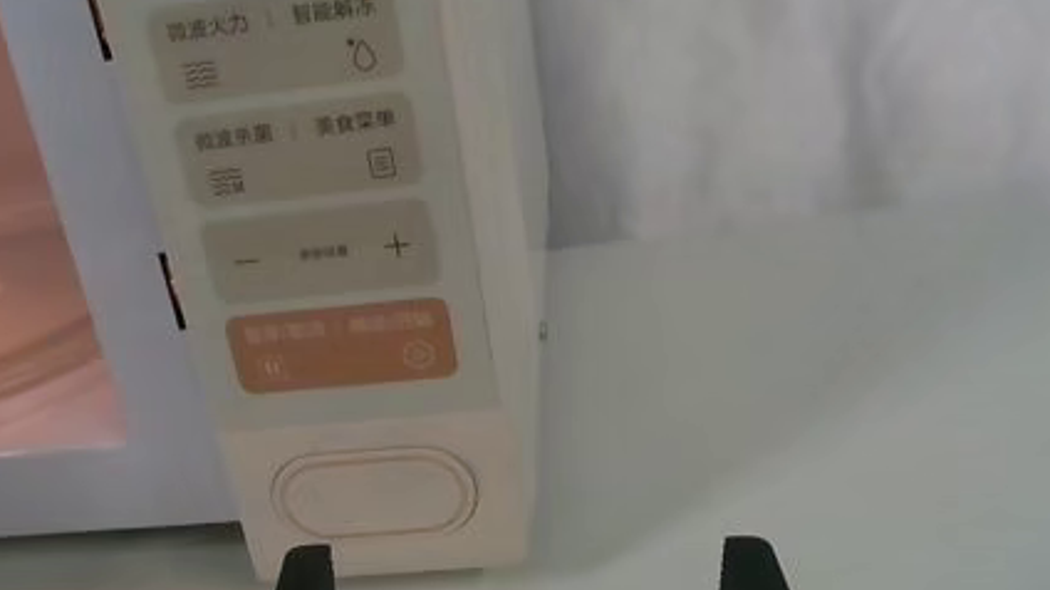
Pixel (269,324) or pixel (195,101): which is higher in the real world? pixel (195,101)
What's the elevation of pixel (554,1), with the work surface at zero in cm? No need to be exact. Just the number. 12
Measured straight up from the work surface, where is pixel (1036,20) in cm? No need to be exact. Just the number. 7
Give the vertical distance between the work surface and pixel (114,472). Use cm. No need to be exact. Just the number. 4
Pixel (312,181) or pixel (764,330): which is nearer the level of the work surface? pixel (764,330)
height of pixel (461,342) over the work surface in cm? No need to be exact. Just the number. 9
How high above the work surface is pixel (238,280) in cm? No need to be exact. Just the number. 11
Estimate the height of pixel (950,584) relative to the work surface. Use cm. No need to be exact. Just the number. 0
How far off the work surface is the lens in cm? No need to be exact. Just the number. 20
